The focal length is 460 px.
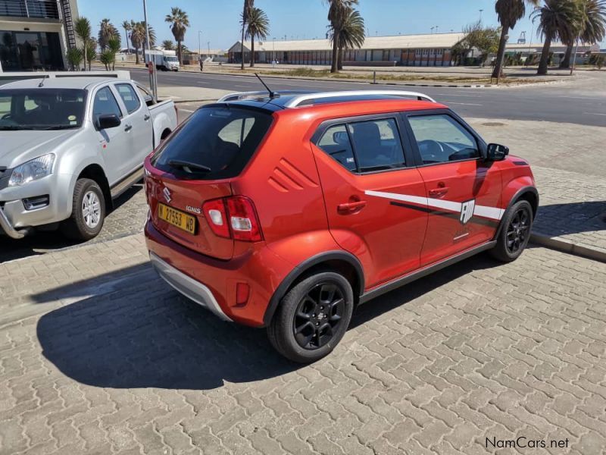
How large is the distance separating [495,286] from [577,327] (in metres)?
0.85

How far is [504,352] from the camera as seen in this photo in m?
3.47

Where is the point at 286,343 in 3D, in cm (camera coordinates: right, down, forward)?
(-11, 77, 311)

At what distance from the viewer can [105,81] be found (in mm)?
6691

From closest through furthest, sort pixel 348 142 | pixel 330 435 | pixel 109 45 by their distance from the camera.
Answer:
pixel 330 435, pixel 348 142, pixel 109 45

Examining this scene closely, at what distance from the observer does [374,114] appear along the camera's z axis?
352 centimetres

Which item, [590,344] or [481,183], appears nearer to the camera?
[590,344]

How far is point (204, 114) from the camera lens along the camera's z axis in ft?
11.5

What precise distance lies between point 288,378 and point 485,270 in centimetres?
269

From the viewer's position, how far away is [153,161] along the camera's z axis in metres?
3.62

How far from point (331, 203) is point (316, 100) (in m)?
0.78

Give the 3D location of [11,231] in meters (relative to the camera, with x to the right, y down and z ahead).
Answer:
(-2.94, 0.04, 4.68)

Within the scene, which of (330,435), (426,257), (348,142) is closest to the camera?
(330,435)

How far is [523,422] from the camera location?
2.79m

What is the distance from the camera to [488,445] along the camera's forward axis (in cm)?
263

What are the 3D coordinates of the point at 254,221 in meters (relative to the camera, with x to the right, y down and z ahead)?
(-0.29, -0.03, 2.83)

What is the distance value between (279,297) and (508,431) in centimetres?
157

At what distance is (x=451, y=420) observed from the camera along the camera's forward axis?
281 cm

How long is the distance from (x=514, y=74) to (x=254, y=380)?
185 feet

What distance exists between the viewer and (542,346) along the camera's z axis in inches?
140

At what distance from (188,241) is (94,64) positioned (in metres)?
81.7

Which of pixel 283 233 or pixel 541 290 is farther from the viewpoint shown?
pixel 541 290

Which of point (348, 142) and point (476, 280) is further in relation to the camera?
point (476, 280)
